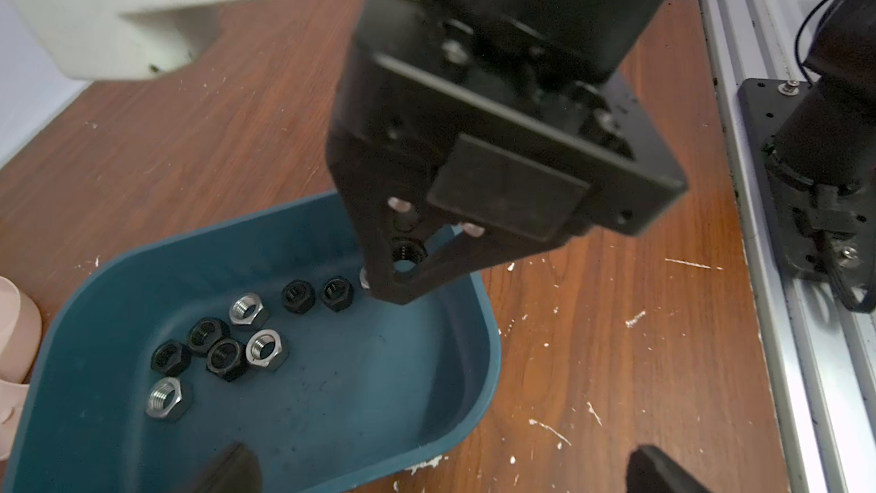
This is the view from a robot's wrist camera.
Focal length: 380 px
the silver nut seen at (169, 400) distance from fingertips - 24.5 cm
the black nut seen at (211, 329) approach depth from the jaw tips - 15.2 cm
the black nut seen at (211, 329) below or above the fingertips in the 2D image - Above
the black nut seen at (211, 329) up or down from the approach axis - Down
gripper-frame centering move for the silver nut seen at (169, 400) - Left: 17.8 cm and down: 11.8 cm
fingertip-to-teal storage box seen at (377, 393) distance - 16.3 cm
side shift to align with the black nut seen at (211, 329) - Left: 16.0 cm
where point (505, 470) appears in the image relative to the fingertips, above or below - Below
